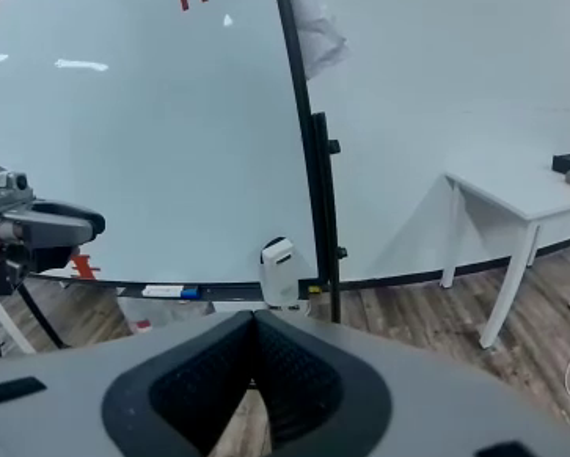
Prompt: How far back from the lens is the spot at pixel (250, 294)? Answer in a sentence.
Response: That's 0.48 m.

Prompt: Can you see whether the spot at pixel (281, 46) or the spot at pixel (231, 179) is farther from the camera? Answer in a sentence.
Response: The spot at pixel (231, 179) sits farther back.

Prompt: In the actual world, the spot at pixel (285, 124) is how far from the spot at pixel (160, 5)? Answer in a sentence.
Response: I get 0.31 m.

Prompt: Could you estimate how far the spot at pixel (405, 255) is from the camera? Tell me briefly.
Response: 1.52 m from the camera.

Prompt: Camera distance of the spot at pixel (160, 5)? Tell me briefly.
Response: Looks like 0.26 m.

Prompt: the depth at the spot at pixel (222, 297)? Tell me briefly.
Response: Estimated at 0.49 m.

